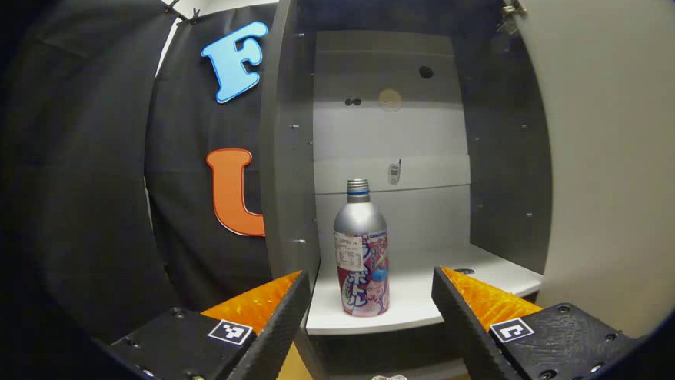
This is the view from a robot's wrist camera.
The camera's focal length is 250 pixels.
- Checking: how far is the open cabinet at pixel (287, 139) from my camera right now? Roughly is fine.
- 26cm.
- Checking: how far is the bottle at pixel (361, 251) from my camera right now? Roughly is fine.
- 25cm.
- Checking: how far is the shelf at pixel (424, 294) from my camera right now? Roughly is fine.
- 31cm.
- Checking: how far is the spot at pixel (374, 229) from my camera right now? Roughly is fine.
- 25cm.
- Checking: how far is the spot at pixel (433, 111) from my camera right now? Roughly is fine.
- 48cm.
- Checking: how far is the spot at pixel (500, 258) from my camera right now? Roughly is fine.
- 37cm.
